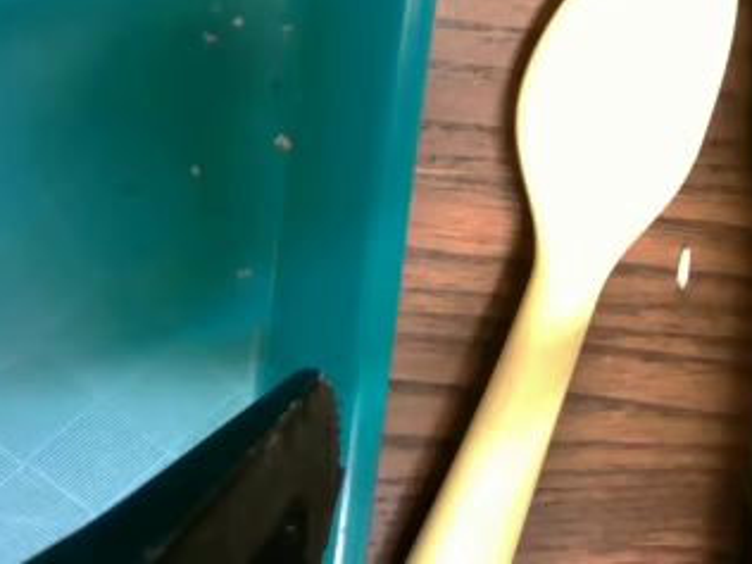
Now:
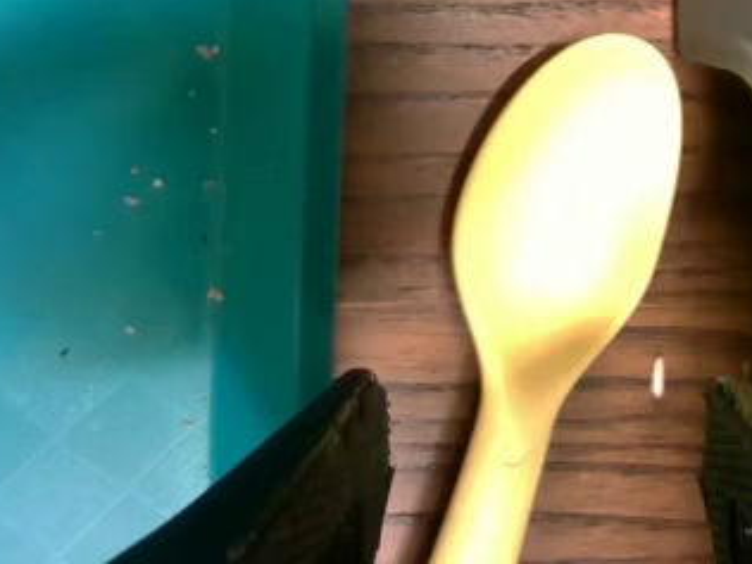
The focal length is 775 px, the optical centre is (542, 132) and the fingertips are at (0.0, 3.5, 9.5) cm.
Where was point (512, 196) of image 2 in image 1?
[572, 73]
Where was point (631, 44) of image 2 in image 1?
out of view
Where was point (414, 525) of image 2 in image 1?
[452, 398]
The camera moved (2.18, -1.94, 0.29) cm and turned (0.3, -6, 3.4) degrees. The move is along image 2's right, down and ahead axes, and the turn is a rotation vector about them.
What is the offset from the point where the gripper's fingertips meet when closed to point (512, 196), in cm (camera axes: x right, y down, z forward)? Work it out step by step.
In image 1: (572, 73)
Lens distortion: small
With the camera's turn undone = (572, 73) rotated by (-0.3, 6, -3.4) degrees = (650, 72)
Shift in x = 650 - 512 = 138 px
Pixels from centre = 650 - 542 = 108 px
Depth = (focal length * move right - pixels from centre * move ahead) / shift = (775 * 2.18 - 108 * 0.29) / 138 = (1689.5 - 31.32) / 138 = 1658.18 / 138 = 12.0 cm
Right of the camera = (x - centre x) * depth / focal length = (512 - 542) * 12.0 / 775 = -0.5 cm
Down from the camera = (y - centre y) * depth / focal length = (196 - 132) * 12.0 / 775 = 1.0 cm
From the fingertips = (right, down, depth) - fingertips = (-0.5, 1.0, 12.0) - (0.0, 3.5, 9.5) = (-0.5, -2.5, 2.5) cm
Would closing now pinch that exact spot? no
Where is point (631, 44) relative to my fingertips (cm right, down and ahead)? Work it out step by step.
In image 1: out of view, so can't triangulate
Depth ~ 11.2 cm
Right of the camera = (x - centre x) * depth / focal length = (631 - 542) * 11.2 / 775 = 1.3 cm
Down from the camera = (y - centre y) * depth / focal length = (44 - 132) * 11.2 / 775 = -1.3 cm
From the fingertips = (right, down, depth) - fingertips = (1.3, -1.3, 11.2) - (0.0, 3.5, 9.5) = (1.3, -4.8, 1.7) cm
Would closing now pinch that exact spot? no
